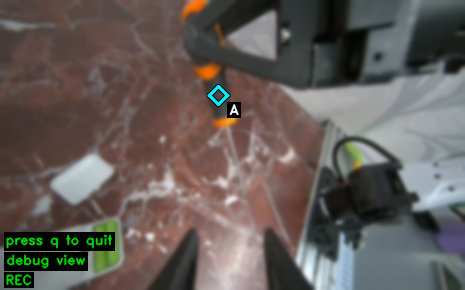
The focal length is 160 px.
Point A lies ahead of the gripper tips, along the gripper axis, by six centimetres.
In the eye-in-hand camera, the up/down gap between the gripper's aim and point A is six centimetres up.
